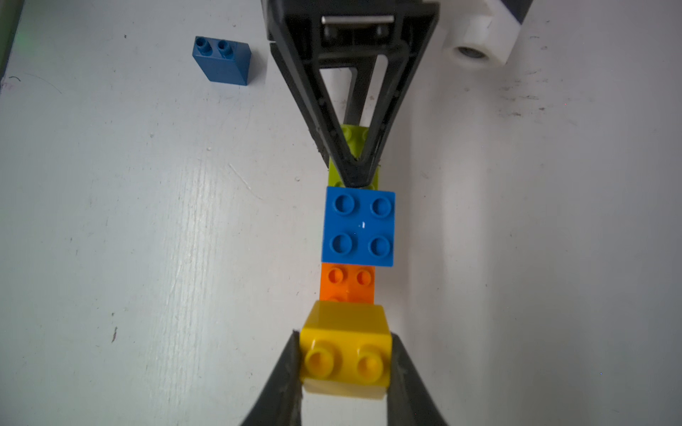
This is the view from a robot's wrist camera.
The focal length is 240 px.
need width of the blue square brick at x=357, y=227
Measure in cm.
3.1 cm
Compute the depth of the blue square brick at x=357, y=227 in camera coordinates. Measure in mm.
105 mm
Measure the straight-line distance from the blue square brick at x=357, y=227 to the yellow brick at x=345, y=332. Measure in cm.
4.0 cm
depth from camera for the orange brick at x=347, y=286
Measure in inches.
4.4 in
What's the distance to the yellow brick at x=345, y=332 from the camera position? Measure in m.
0.081 m
